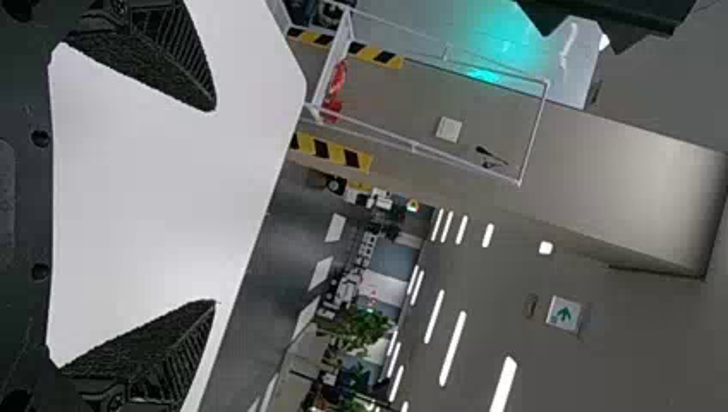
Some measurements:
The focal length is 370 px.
(1) What's the z-distance of the spot at x=514, y=208 from the camera? (Unit: m) Leave out the unit.
Solution: 2.05
(2) Which of these two is further from the camera: the spot at x=54, y=328, the spot at x=332, y=83?
Solution: spot at x=332, y=83
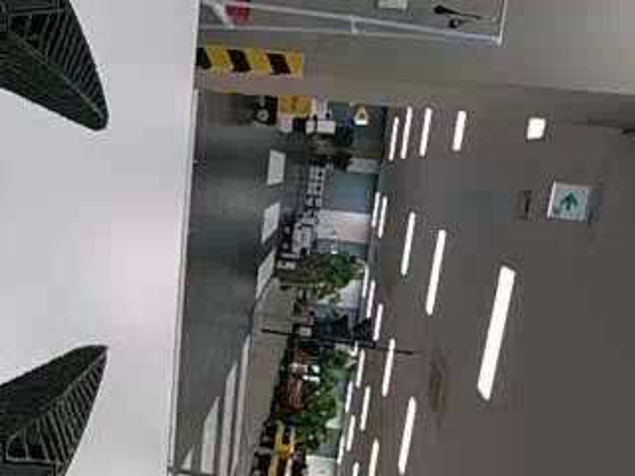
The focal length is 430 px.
(3) What's the z-distance of the spot at x=562, y=233 from the camera? (Unit: m) Leave out the unit.
Solution: 3.29
(4) Which of these two is further from the camera: the spot at x=241, y=38, the spot at x=74, y=322?
Solution: spot at x=241, y=38
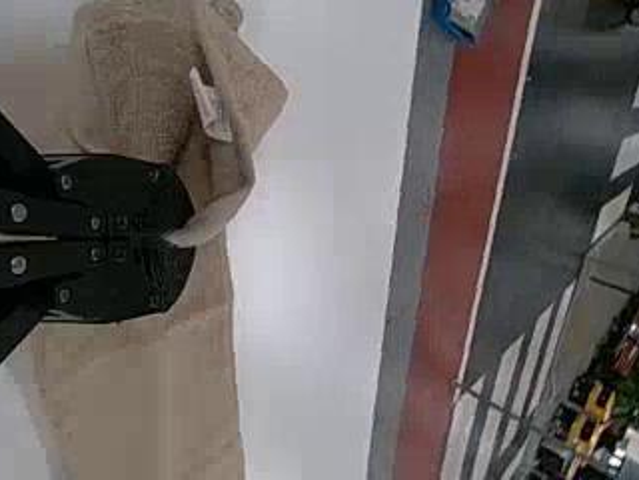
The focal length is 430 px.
(5) What's the z-distance of the spot at x=360, y=443 from the camera? (Unit: m) Leave out the unit.
Solution: 0.75
(6) Which of these two is further from the camera: the spot at x=24, y=443, the spot at x=472, y=269?
Solution: spot at x=472, y=269
